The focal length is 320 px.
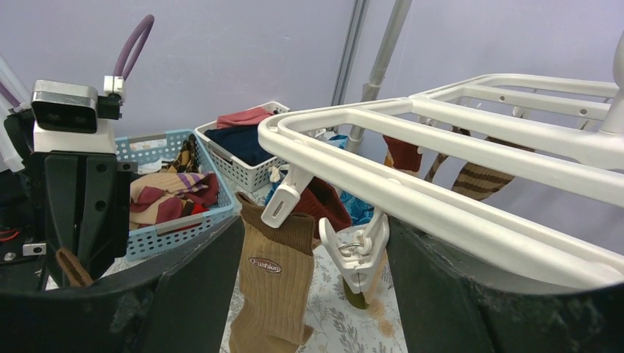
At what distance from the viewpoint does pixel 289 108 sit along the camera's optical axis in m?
1.000

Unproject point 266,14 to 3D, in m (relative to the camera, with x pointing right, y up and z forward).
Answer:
(-0.122, 0.419, 0.800)

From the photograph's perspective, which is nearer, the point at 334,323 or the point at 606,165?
the point at 606,165

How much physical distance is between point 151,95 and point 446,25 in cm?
72.0

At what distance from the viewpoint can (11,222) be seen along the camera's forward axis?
553 millimetres

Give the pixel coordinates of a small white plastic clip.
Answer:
[360, 250]

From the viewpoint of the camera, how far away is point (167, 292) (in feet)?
0.242

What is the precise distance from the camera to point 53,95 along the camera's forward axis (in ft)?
0.812

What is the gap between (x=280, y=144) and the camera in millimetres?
202

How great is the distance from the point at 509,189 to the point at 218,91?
73.8cm

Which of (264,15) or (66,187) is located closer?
(66,187)

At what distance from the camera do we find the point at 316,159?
18.4 centimetres

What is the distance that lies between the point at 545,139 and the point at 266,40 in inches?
29.91

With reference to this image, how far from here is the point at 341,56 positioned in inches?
37.45

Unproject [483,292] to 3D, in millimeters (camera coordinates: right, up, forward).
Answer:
(33, -22, 61)

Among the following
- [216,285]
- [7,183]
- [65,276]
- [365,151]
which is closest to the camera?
[216,285]

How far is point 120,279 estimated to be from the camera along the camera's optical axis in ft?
0.241

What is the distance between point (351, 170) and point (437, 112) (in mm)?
167

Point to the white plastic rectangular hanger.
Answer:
(441, 209)
